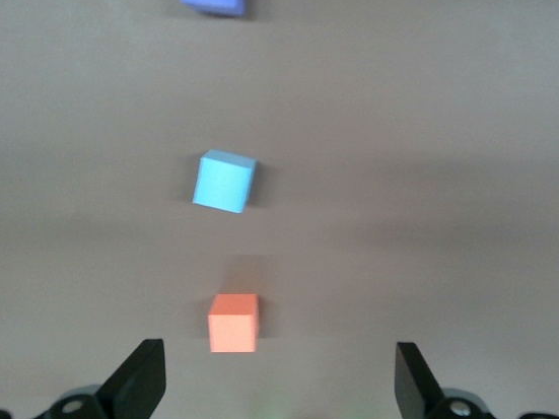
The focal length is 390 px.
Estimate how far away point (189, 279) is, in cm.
59.5
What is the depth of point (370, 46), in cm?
50.0
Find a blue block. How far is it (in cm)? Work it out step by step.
Location: (224, 182)
Edge pixels: (198, 175), (250, 187)
Size in pixels = √((250 - 198)² + (187 - 175)²) = 53 px
Real size ≈ 6.6 cm
Distance from the camera = focal length × real size / size in pixels = 390 × 6.6 / 53 = 48.6 cm
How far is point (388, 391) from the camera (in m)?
0.677
